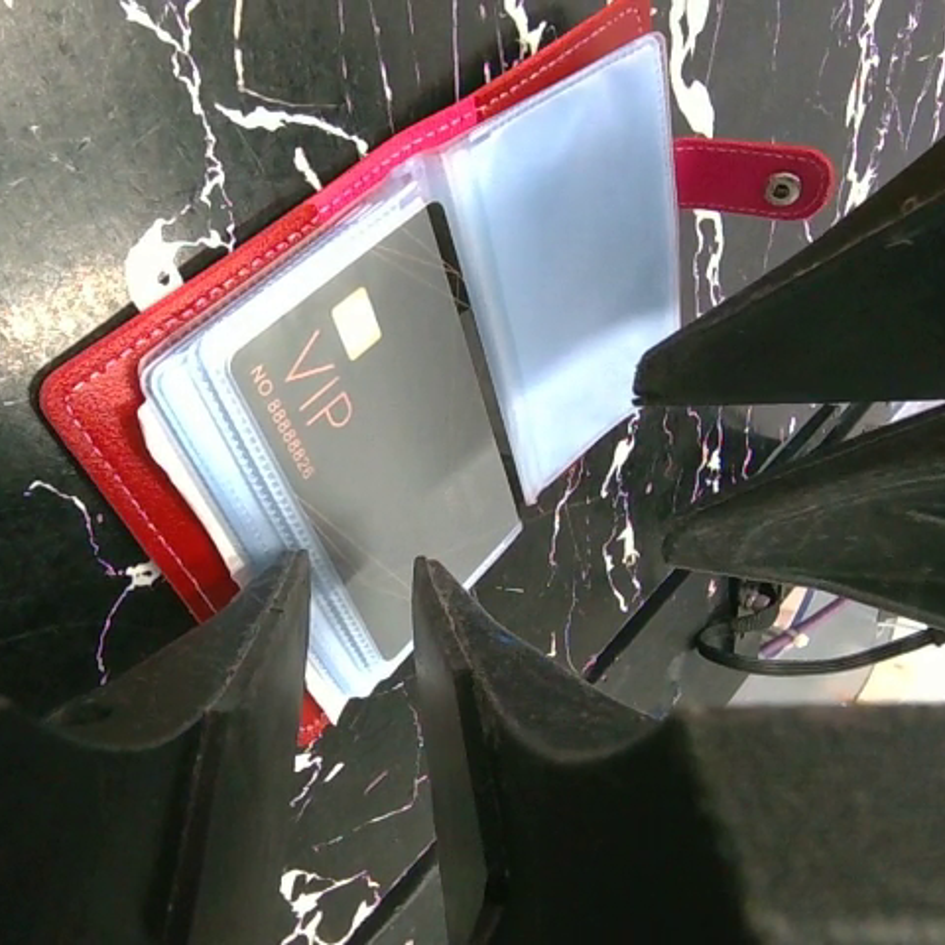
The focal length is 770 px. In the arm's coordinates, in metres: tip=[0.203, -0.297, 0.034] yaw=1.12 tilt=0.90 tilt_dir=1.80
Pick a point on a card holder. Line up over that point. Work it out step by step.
Card holder: at (550, 168)
Spot straight below the gripper: (330, 559)
Offset right in the picture ≈ 0.060 m
Offset up in the picture ≈ 0.073 m
Picture right, in the arm's axes = (cos(yaw), sin(yaw)) = (cos(1.12), sin(1.12)) = (0.436, 0.900)
Picture up, in the arm's axes = (-sin(yaw), cos(yaw)) = (-0.900, 0.436)
Move = offset right × picture right + offset up × picture up = 0.060 × (0.436, 0.900) + 0.073 × (-0.900, 0.436) = (-0.040, 0.086) m
Target = tip + move = (0.203, -0.297) + (-0.040, 0.086) = (0.163, -0.211) m
Distance to move = √((-0.040)² + 0.086²) = 0.095 m
Already lined up (within 0.02 m)? 0.095 ≥ 0.02, so no
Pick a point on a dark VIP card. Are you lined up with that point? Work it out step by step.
Dark VIP card: at (363, 394)
Spot straight below the gripper: (330, 559)
Offset right in the picture ≈ 0.008 m
Offset up in the picture ≈ 0.032 m
Picture right, in the arm's axes = (cos(yaw), sin(yaw)) = (cos(1.12), sin(1.12)) = (0.436, 0.900)
Picture up, in the arm's axes = (-sin(yaw), cos(yaw)) = (-0.900, 0.436)
Move = offset right × picture right + offset up × picture up = 0.008 × (0.436, 0.900) + 0.032 × (-0.900, 0.436) = (-0.025, 0.021) m
Target = tip + move = (0.203, -0.297) + (-0.025, 0.021) = (0.178, -0.276) m
Distance to move = √((-0.025)² + 0.021²) = 0.033 m
Lined up (within 0.02 m)? 0.033 ≥ 0.02, so no
